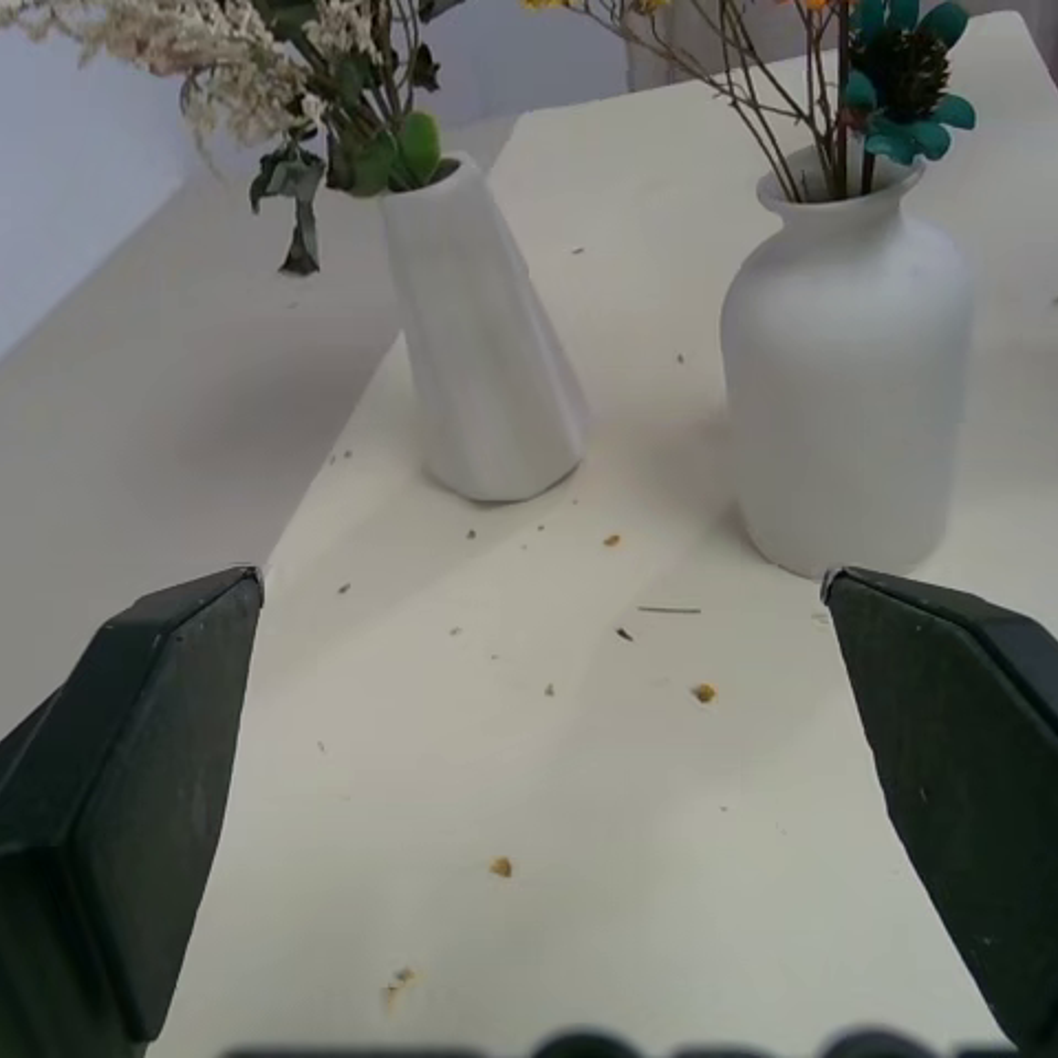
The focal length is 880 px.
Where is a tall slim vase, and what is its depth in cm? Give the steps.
Position in the image: (481, 331)
Edge pixels: (405, 342), (546, 316)
Size in the image = √((546 - 405)² + (342 - 316)²) = 143 px
Real size ≈ 6.1 cm
Depth = focal length × real size / size in the image = 880 × 6.1 / 143 = 37.5 cm
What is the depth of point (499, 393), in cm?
37.0
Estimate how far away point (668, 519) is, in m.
0.36
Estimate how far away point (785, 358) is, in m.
0.27
